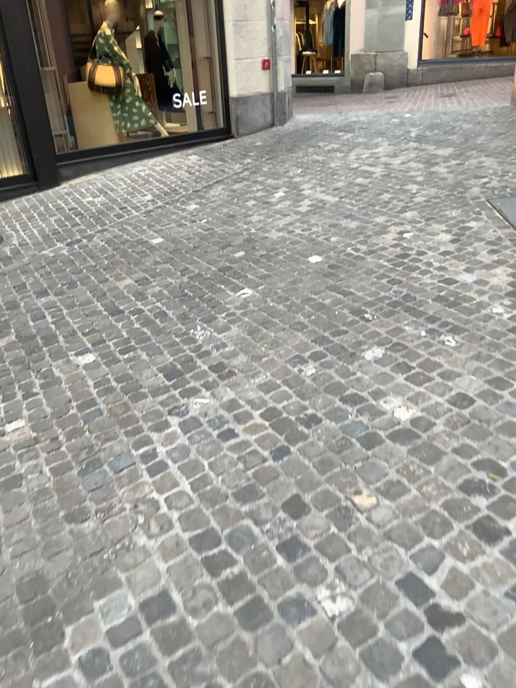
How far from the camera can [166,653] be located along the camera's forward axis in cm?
150

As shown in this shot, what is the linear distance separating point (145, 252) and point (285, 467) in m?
2.73

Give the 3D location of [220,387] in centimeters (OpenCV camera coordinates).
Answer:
(-17, 23, 259)

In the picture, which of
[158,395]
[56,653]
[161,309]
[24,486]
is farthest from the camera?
[161,309]

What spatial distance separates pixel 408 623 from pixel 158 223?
4100 millimetres

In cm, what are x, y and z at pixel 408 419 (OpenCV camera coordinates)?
(58, 32, 220)

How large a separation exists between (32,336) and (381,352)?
2.02 metres

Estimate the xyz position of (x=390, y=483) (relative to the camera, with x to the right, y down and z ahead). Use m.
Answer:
(0.45, 0.50, 1.92)

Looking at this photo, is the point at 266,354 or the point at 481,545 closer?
the point at 481,545

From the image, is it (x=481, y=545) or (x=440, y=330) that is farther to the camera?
(x=440, y=330)

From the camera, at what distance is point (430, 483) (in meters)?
1.89

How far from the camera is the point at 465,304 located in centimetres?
296

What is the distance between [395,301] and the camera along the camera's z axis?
10.2ft

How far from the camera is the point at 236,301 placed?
3.38 metres

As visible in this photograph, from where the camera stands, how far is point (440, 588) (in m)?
1.55

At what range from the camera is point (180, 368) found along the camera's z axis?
2797 millimetres

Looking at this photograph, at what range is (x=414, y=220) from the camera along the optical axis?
4.18 metres

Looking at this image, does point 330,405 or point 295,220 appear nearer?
point 330,405

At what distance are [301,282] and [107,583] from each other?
7.19ft

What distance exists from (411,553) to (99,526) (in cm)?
102

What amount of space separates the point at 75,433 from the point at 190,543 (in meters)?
0.89

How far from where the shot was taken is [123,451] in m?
2.29

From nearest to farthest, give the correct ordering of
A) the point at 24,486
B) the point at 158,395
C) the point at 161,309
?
1. the point at 24,486
2. the point at 158,395
3. the point at 161,309
